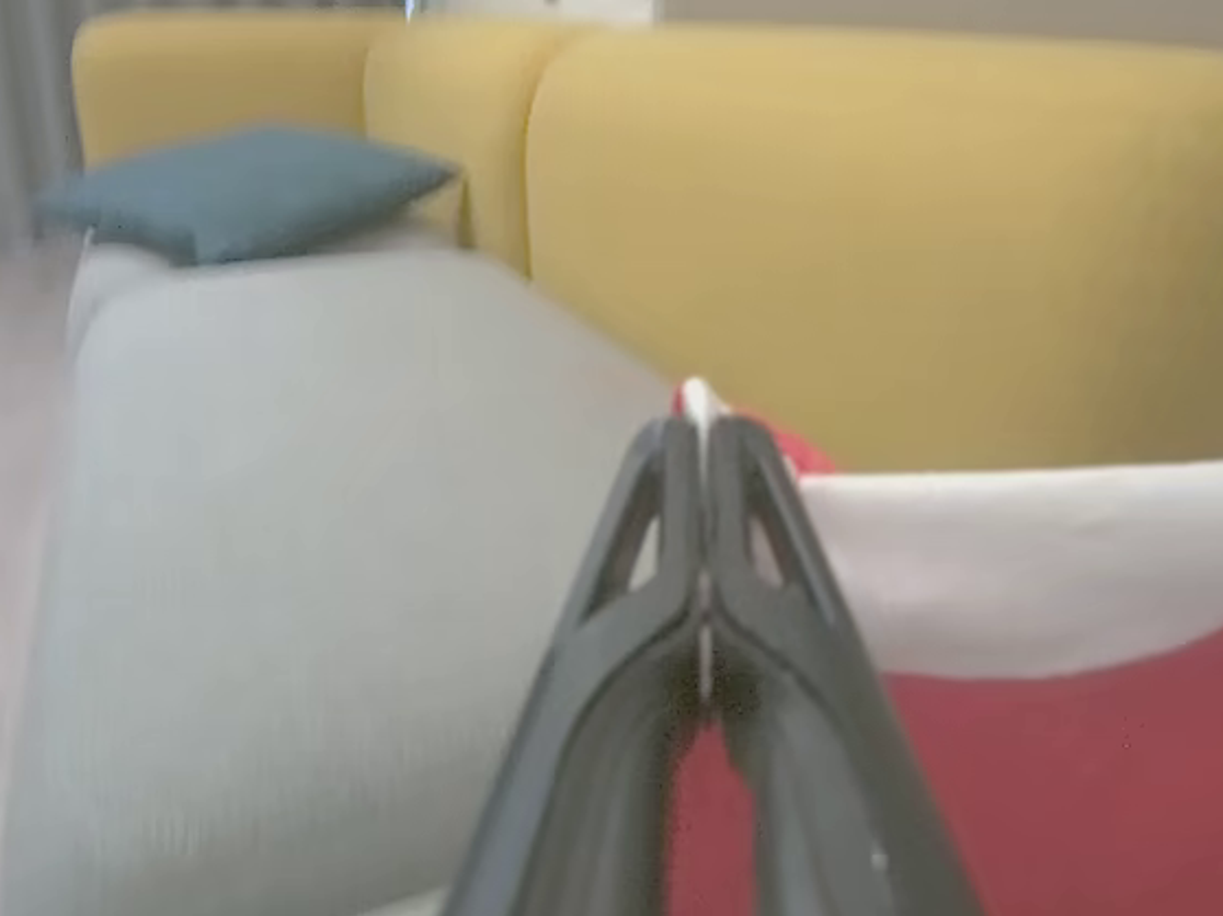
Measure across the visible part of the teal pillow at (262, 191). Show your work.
True size ≈ 60.3 cm
Edges: (48, 219), (451, 168)
Size in the image = √((451 − 48)² + (219 − 168)²) = 406 px
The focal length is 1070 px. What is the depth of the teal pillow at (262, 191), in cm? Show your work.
Depth = focal length × true size / size in the image = 1070 × 60.3 / 406 = 158.9 cm
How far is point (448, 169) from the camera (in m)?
1.764
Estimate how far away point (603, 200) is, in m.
1.319
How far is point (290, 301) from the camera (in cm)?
126.8
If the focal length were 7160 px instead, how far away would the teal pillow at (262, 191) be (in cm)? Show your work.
Depth = focal length × true size / size in the image = 7160 × 60.3 / 406 = 1063.4 cm
